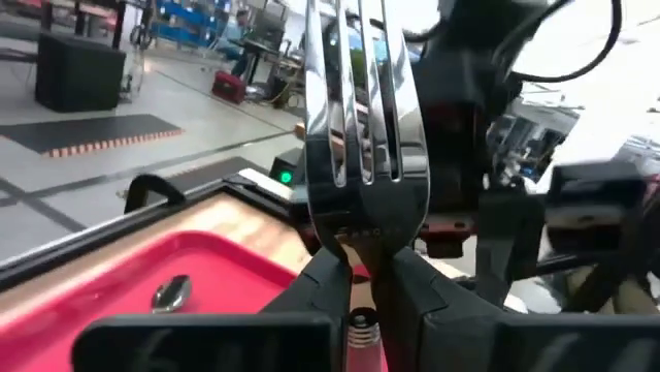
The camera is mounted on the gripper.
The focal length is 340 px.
Estimate depth: the surface at <626, 193>. [cm] A rough figure will do. Say it as you would aloud.
seventeen centimetres

Where in the image can you see the fork? Not visible? Then just say "n/a".
<355, 123>

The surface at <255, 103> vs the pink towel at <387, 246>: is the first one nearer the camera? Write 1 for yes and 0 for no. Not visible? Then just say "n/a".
n/a

Give the pixel coordinates of the dark spoon. Not visible? Then just say "n/a".
<169, 292>

